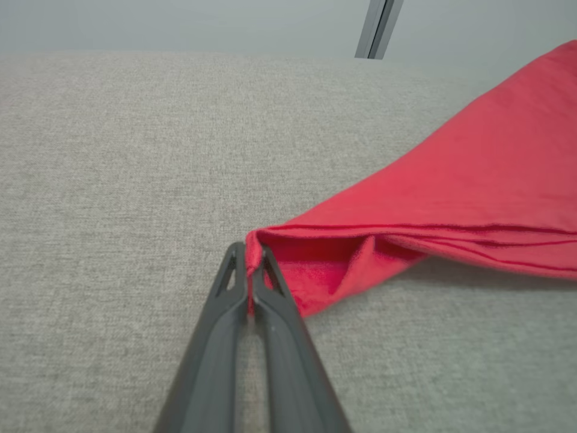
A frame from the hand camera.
1. Checking: how far is the point at (32, 349) from my camera right now (centimetres)? No need to be exact. Write numbers in words.
nine centimetres
2. How far does the camera sit from the point at (336, 332) (centimetres)? No need to be exact. Write numbers in words.
eleven centimetres
3. Let me know the depth of the point at (279, 79). Give it in centimetres. No need to be exact. Write numbers in words.
twenty-five centimetres
4. How far off is the point at (32, 349) from the point at (567, 259) (centimetres)? No need to be exact. Write numbers in words.
twenty-two centimetres
5. Range to the point at (71, 41) (centimetres)? No need to be exact. Write numbers in words.
forty-six centimetres
